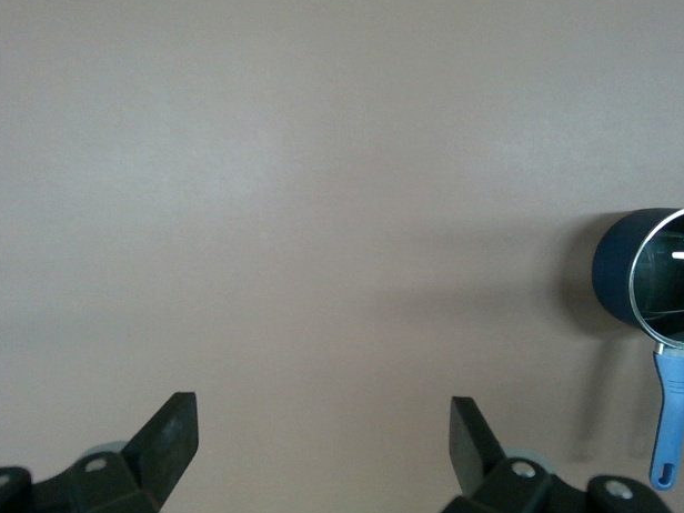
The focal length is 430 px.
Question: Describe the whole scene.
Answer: A plain, pale surface fills most of the view, with soft shadows and faint light reflections on it. A dark blue pot with a lighter blue handle is partly cut off at the right edge. Two black gripper fingers reach in from the bottom.

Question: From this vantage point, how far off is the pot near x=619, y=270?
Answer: 0.503m

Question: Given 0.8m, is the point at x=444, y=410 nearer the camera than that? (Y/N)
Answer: Y

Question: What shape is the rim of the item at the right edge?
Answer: Round

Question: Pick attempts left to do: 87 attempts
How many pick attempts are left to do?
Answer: 87 attempts

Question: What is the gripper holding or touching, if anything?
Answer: The gripper doesn't appear to be holding anything.

